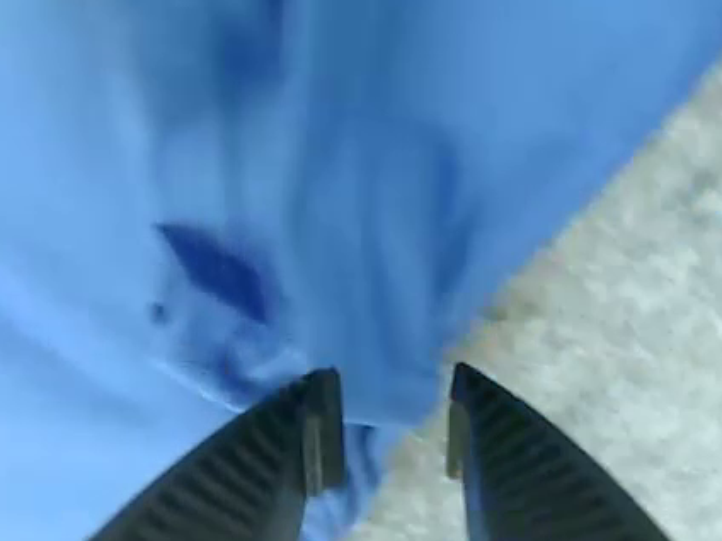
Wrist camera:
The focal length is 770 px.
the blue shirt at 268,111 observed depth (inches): 6.1
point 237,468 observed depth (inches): 4.3
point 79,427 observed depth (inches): 7.7
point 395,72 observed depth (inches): 6.0
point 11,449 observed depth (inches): 7.9
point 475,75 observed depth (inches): 6.0
